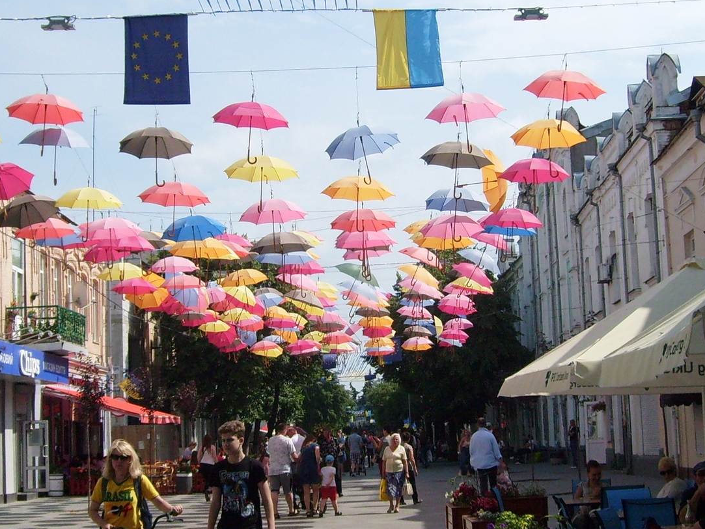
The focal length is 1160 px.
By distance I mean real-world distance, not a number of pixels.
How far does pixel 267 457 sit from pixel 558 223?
26.1m

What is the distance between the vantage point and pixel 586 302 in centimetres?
4140

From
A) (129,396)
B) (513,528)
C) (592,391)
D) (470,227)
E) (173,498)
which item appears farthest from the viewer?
(129,396)

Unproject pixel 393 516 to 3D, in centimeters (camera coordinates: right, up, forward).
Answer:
(85, -522, 2410)

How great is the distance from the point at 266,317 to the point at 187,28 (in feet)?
61.9

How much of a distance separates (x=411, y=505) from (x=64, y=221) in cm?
1095

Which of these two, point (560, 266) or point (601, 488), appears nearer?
point (601, 488)

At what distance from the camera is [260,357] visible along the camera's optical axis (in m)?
47.2

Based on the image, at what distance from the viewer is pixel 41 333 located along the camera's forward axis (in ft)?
104

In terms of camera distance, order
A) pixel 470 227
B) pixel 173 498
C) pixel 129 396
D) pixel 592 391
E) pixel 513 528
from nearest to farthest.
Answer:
pixel 513 528, pixel 592 391, pixel 470 227, pixel 173 498, pixel 129 396

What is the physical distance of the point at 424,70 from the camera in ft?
44.6

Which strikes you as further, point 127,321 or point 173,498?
point 127,321

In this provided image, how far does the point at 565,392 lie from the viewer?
1222 cm

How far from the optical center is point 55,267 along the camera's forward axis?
122ft

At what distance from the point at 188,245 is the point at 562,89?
10534 mm

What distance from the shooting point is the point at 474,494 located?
527 inches

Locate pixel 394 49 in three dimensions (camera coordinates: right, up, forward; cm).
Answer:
(49, 250, 1354)

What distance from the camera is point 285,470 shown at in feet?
76.4

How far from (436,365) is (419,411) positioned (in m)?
13.5

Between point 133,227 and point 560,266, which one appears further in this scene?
point 560,266

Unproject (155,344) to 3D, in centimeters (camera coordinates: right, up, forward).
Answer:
(-888, -362, 5212)

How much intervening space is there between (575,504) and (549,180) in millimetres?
6838

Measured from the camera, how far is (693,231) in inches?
1056
